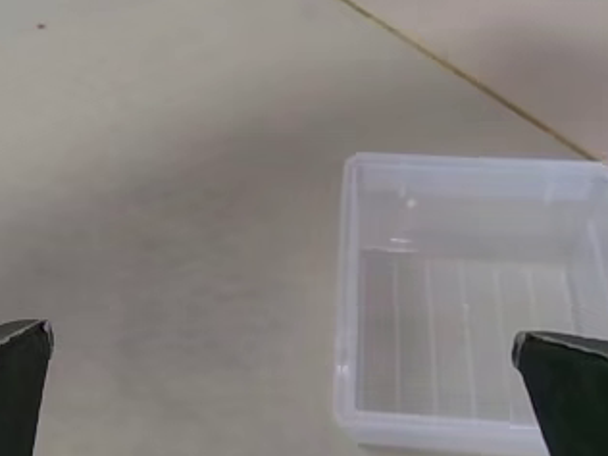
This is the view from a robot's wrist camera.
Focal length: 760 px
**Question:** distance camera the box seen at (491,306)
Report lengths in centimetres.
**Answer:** About 29.8 cm

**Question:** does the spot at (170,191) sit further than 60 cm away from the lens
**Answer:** No

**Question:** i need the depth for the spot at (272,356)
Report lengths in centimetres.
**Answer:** About 28.2 cm

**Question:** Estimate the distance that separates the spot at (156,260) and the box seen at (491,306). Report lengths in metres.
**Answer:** About 0.134 m

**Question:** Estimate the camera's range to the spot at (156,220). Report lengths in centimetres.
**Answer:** About 32.8 cm

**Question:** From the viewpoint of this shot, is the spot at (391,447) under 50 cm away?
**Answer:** Yes

